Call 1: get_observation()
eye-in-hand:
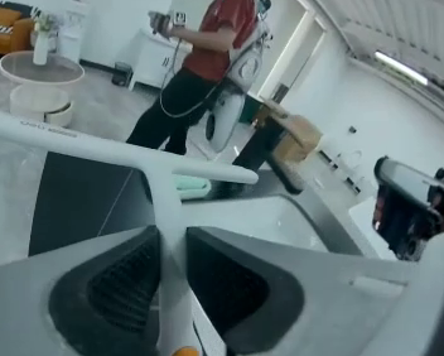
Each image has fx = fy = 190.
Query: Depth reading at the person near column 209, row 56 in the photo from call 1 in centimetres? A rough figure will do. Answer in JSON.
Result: {"answer_cm": 82}
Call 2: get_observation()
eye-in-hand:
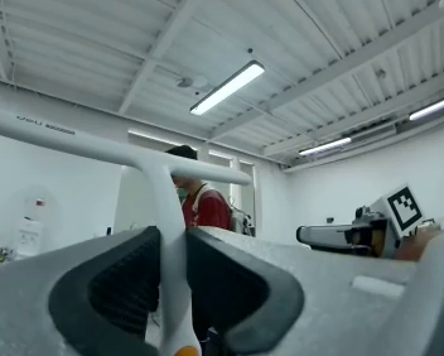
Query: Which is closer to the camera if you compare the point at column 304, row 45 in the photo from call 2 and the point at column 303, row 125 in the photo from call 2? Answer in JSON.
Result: {"answer": "point at column 304, row 45 in the photo from call 2"}
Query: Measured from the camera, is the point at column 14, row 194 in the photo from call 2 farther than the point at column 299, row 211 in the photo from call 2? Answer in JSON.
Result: {"answer": false}
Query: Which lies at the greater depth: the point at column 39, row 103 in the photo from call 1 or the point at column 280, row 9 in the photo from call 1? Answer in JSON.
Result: {"answer": "point at column 280, row 9 in the photo from call 1"}
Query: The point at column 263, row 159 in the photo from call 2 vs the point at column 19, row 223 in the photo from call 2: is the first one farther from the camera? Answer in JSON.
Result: {"answer": true}
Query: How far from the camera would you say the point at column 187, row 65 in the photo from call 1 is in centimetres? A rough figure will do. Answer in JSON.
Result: {"answer_cm": 86}
